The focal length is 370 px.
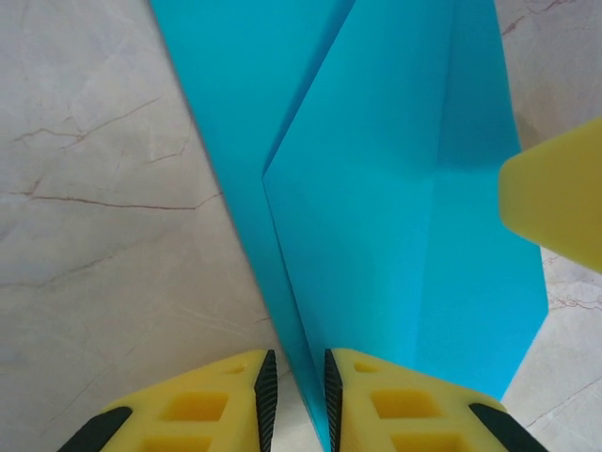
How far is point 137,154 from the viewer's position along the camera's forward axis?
0.250ft

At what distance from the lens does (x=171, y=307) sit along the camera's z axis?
8.2 cm

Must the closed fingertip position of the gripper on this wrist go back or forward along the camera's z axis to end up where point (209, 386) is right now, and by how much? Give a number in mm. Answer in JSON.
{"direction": "back", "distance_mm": 23}

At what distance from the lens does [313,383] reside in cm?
9.9

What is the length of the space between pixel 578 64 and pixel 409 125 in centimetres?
8.3

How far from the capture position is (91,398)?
78mm

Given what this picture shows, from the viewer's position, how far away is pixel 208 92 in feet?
0.260

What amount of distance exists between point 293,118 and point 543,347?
13.0 cm

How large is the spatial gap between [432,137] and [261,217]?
0.172 feet

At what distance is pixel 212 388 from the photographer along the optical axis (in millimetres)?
69

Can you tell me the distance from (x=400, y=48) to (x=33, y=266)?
0.097 m

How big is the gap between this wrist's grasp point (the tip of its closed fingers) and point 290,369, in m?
0.004

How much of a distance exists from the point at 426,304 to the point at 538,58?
90mm

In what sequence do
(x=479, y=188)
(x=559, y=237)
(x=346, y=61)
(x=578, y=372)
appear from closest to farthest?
(x=559, y=237), (x=346, y=61), (x=479, y=188), (x=578, y=372)

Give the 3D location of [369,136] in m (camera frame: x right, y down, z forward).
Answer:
(0.018, -0.023, 0.093)

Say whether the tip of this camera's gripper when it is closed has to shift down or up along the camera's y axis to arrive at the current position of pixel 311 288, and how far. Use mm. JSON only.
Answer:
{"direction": "up", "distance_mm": 20}

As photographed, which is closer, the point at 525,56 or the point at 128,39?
the point at 128,39

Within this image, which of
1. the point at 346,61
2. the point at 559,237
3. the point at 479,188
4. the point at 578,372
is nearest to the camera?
the point at 559,237

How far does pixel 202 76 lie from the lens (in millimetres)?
79

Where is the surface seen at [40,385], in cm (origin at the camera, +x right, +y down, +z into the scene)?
(-5.1, 3.2, 7.3)

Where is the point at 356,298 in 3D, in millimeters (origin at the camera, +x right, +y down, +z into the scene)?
(16, 19, 98)

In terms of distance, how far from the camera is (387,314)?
0.102 meters

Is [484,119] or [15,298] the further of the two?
[484,119]

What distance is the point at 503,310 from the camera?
122 millimetres

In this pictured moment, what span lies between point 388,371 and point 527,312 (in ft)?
0.273

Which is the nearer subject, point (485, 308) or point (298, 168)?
point (298, 168)

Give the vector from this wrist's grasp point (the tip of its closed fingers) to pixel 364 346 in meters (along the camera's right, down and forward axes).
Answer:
(0.018, -0.003, 0.008)
